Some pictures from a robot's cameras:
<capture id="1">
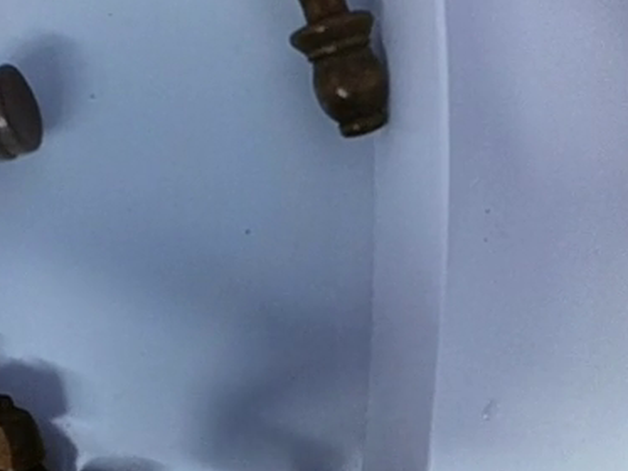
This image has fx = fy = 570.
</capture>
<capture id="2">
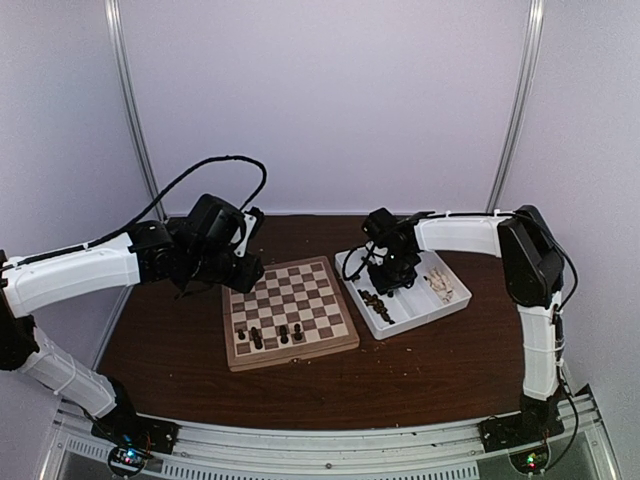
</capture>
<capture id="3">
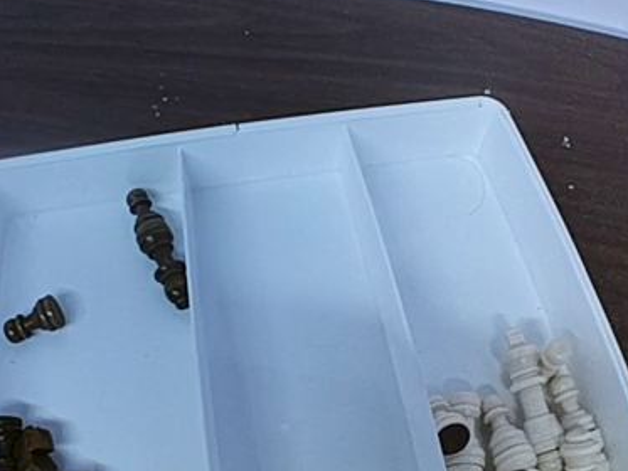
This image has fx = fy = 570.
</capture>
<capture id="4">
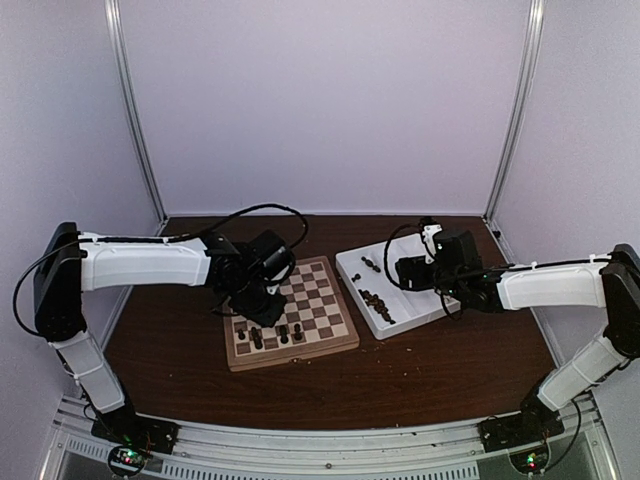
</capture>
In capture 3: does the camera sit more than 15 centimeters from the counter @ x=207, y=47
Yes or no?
yes
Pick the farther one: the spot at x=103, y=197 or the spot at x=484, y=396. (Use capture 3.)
spot at x=103, y=197
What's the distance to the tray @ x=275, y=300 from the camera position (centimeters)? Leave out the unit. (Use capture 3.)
25.4
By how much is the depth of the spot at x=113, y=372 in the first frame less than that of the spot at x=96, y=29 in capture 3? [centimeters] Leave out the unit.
26.9
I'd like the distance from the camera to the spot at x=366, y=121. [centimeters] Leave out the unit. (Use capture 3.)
27.3
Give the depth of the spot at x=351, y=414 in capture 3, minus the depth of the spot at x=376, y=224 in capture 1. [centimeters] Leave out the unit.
11.9
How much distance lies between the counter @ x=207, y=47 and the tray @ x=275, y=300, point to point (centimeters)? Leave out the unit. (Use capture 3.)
19.3
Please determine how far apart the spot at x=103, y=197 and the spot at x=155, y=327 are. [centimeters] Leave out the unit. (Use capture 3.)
7.8
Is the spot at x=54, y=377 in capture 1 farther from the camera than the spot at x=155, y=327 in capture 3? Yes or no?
no
